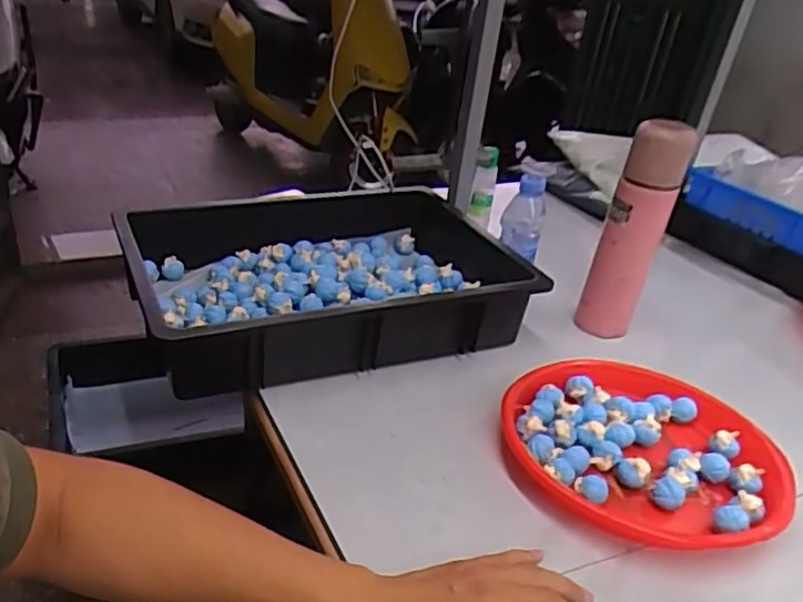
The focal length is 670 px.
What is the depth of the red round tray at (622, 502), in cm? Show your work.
Edge pixels: (499, 402), (795, 513)
True size ~ 30.5 cm
Size in the image = sqrt((795 - 499)**2 + (513 - 402)**2) = 316 px
Depth = focal length * true size / size in the image = 670 * 30.5 / 316 = 64.7 cm
